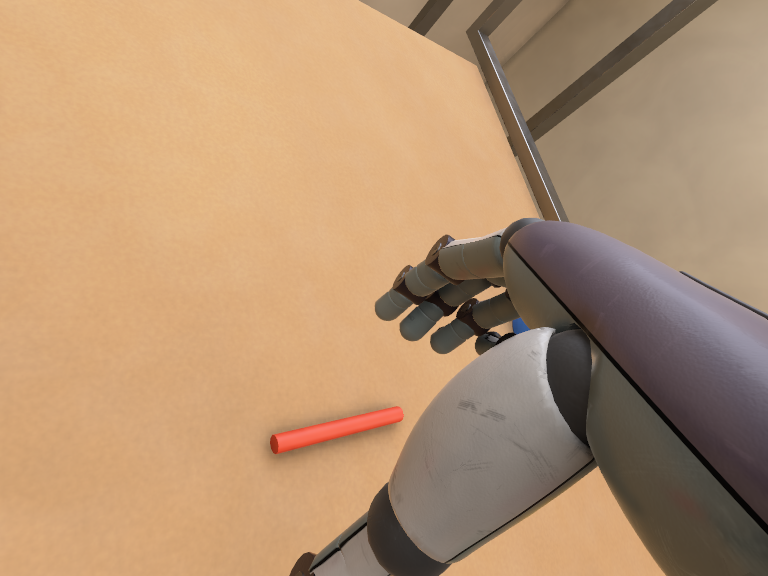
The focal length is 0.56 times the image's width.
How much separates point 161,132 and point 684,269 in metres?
1.949

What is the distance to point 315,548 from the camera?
0.359 m

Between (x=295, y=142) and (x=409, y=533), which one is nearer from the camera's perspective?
(x=409, y=533)

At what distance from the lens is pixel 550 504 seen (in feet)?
1.802

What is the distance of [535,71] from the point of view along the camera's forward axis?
7.574ft

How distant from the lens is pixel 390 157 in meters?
0.654

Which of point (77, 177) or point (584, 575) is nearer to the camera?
point (77, 177)

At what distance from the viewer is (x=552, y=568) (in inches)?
19.94

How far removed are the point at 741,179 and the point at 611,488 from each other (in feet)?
6.798

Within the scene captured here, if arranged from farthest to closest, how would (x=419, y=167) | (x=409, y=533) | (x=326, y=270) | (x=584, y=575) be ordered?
(x=419, y=167), (x=584, y=575), (x=326, y=270), (x=409, y=533)

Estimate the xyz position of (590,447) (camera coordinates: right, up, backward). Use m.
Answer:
(0.035, -0.027, -0.074)

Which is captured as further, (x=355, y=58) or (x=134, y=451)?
(x=355, y=58)

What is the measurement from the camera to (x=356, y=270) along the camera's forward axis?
1.694ft

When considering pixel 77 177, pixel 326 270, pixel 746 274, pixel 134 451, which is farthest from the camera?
pixel 746 274

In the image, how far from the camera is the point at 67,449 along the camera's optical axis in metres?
0.291

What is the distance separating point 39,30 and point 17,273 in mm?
248

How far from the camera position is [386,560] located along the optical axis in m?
0.097

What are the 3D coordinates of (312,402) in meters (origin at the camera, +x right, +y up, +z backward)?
(-0.067, -0.108, -0.412)

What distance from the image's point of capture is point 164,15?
0.502 metres

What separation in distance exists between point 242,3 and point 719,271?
6.075 feet

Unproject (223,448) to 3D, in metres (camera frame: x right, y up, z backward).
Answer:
(-0.128, -0.128, -0.349)

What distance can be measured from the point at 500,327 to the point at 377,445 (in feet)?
0.951

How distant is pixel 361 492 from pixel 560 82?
7.712 ft
